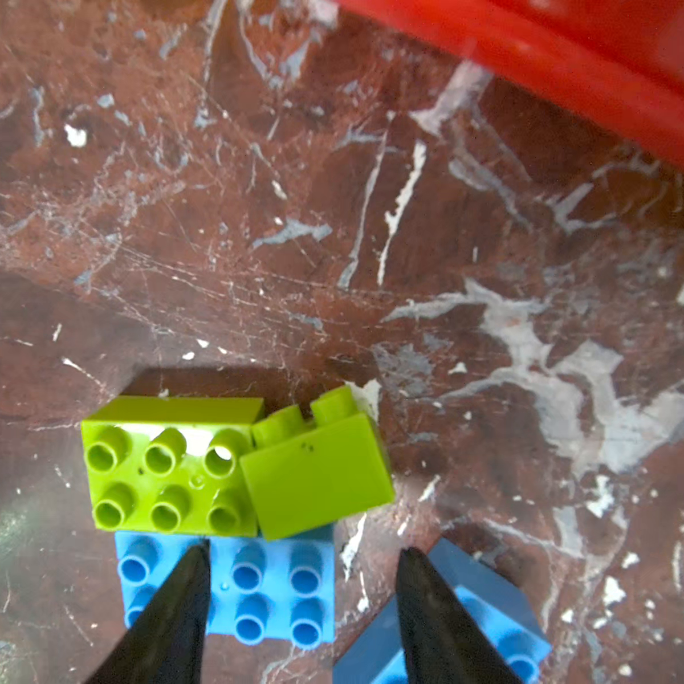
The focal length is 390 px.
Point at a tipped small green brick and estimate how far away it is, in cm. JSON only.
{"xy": [316, 468], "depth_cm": 9.5}
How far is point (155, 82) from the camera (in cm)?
10.3
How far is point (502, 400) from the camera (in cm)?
11.2
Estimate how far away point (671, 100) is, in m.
0.064
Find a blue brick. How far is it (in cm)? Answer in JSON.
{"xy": [239, 586], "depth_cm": 10.7}
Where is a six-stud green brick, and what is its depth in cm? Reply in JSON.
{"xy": [173, 468], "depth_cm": 10.2}
